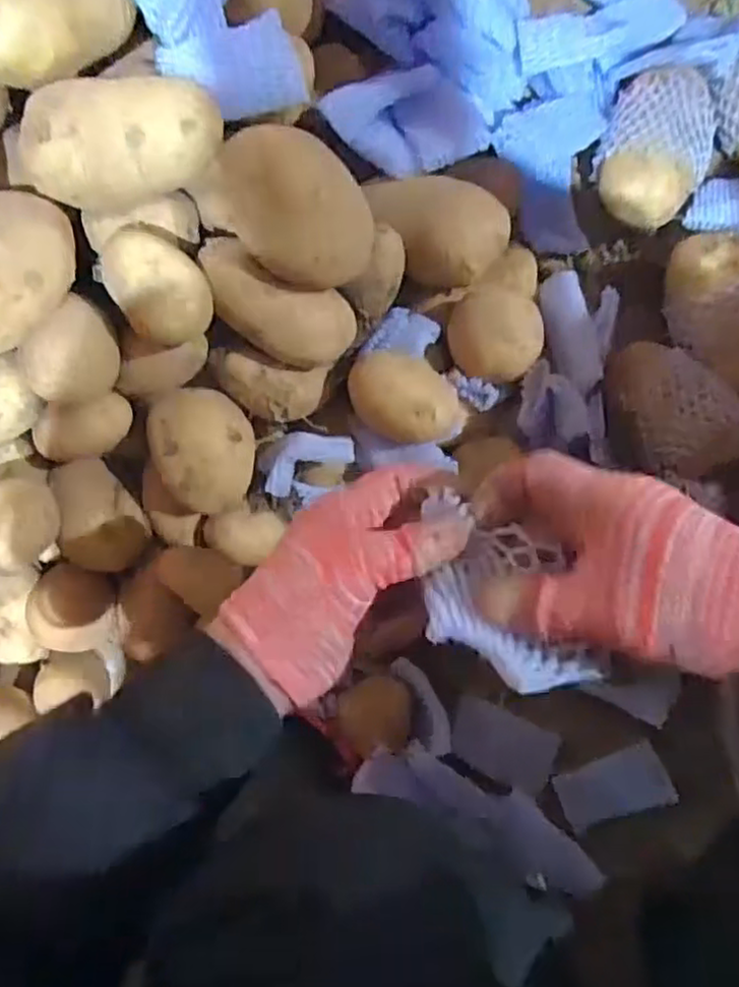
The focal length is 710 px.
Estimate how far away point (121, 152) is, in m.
0.45
